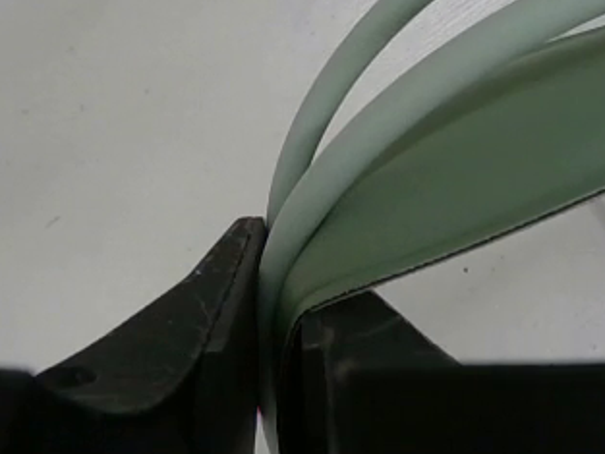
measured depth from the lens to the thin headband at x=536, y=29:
9.6 cm
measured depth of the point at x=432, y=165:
10.6 cm
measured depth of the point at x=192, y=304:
10.2 cm
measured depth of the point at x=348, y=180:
10.8 cm
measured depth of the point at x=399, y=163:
10.9 cm
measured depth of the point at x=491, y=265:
41.0 cm
